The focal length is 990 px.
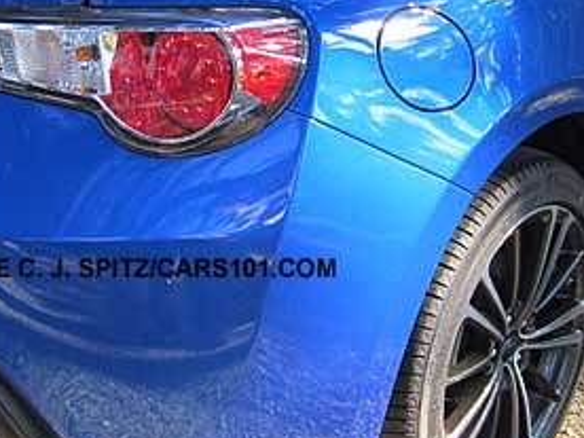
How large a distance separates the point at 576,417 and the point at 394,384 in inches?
37.8

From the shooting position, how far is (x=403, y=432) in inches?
68.6

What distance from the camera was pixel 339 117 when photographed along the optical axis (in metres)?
1.44

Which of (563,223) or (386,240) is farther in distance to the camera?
(563,223)

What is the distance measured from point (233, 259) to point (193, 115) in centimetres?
21

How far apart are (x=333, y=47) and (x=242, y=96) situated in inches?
6.3

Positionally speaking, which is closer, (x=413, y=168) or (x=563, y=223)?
(x=413, y=168)

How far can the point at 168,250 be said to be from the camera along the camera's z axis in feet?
4.55

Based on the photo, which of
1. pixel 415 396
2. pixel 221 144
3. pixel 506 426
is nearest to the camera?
pixel 221 144

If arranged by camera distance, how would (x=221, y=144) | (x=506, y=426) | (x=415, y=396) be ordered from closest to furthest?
1. (x=221, y=144)
2. (x=415, y=396)
3. (x=506, y=426)

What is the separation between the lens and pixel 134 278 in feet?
4.60

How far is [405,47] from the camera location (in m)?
1.54

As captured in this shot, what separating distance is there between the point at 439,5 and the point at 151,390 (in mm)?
760

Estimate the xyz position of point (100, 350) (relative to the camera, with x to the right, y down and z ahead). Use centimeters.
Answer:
(-28, 19, 146)

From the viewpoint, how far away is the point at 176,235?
1.39m

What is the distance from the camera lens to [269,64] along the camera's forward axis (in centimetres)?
142

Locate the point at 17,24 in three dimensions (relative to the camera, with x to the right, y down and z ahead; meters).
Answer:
(-0.40, -0.29, 1.42)

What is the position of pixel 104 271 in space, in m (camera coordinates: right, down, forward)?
(-0.26, 0.07, 1.40)

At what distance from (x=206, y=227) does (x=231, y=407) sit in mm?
304

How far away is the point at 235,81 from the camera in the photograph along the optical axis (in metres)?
1.40

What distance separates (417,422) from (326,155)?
0.57 meters

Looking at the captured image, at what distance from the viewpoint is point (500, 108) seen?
1655 mm
